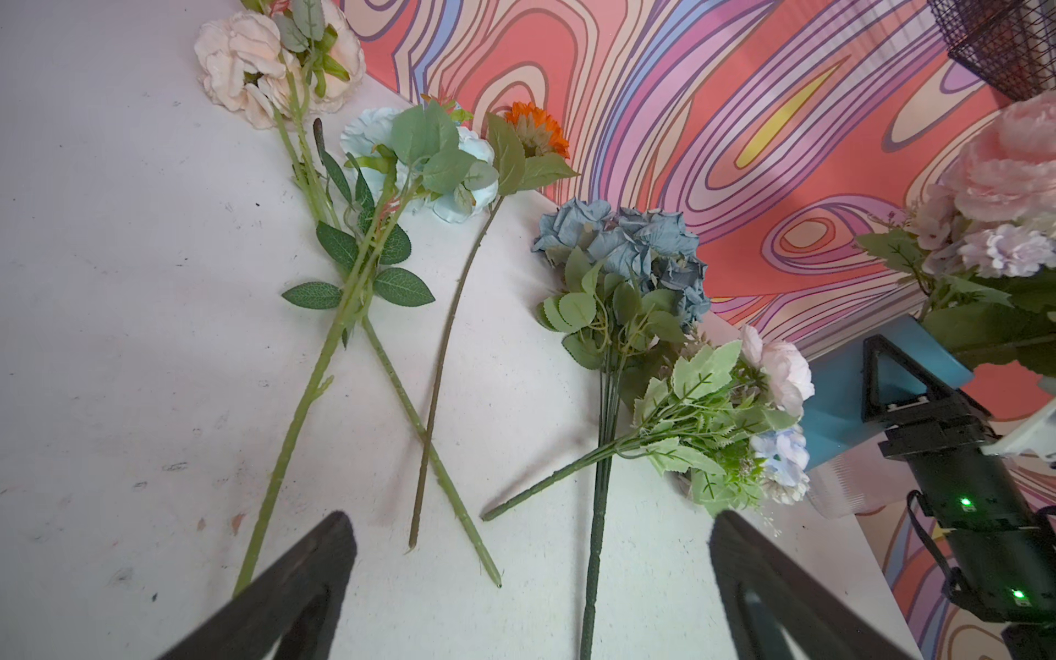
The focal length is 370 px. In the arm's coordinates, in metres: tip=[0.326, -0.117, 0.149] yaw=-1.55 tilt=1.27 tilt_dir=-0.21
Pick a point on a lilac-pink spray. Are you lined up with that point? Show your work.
Lilac-pink spray: at (771, 372)
Where the gripper would land if it went straight down: (356, 603)
Gap right in the image ≈ 0.232 m
Gap up in the image ≈ 0.139 m
Image right, in the arm's axes = (cos(yaw), sin(yaw)) = (cos(-1.55), sin(-1.55)) = (0.021, -1.000)
Image up, in the arm's axes = (-sin(yaw), cos(yaw)) = (1.000, 0.021)
Move = gap right * image right + gap up * image up = 0.232 * (0.021, -1.000) + 0.139 * (1.000, 0.021) = (0.144, -0.229) m
Goal = tip + move = (0.326, -0.117) + (0.144, -0.229) = (0.470, -0.346) m
Length of the move = sqrt(0.144^2 + (-0.229)^2) = 0.271 m
Lined up (within 0.02 m)? 0.271 >= 0.02, so no
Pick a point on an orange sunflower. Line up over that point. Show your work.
Orange sunflower: at (537, 131)
Where the gripper would land if it went straight down: (356, 603)
Gap right in the image ≈ 0.061 m
Gap up in the image ≈ 0.441 m
Image right, in the arm's axes = (cos(yaw), sin(yaw)) = (cos(-1.55), sin(-1.55)) = (0.021, -1.000)
Image up, in the arm's axes = (-sin(yaw), cos(yaw)) = (1.000, 0.021)
Move = gap right * image right + gap up * image up = 0.061 * (0.021, -1.000) + 0.441 * (1.000, 0.021) = (0.442, -0.052) m
Goal = tip + move = (0.326, -0.117) + (0.442, -0.052) = (0.768, -0.169) m
Length of the move = sqrt(0.442^2 + (-0.052)^2) = 0.445 m
Lined up to begin with (within 0.02 m)? 0.445 >= 0.02, so no
